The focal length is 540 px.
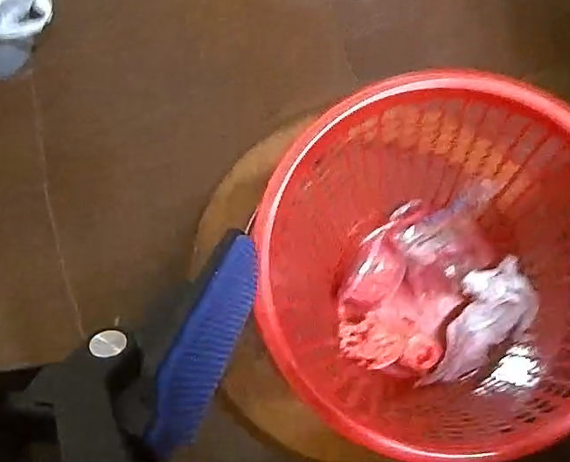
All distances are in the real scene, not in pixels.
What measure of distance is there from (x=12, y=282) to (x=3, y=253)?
0.187ft

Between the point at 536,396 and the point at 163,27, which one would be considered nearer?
the point at 536,396

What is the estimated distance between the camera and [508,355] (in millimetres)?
354

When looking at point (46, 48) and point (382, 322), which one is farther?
point (46, 48)

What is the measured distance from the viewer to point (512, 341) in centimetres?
36.3

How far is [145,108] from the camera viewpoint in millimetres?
930

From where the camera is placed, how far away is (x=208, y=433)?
790mm

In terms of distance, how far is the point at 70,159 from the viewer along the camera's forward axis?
3.029 ft

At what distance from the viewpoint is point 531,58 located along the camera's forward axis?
86.3 cm

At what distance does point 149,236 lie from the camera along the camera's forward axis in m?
0.871

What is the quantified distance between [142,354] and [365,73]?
88.1 cm

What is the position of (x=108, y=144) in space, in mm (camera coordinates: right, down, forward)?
(-318, -136, 921)

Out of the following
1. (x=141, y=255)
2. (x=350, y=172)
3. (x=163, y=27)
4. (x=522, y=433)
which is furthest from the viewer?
(x=163, y=27)

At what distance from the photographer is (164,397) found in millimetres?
82

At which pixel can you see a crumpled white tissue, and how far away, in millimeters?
(497, 301), 377 millimeters

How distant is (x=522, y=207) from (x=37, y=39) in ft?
3.347

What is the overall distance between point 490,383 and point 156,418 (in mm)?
314

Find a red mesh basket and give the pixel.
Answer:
[559,166]

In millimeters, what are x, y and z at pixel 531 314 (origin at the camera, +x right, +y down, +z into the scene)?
(173, 68, 360)
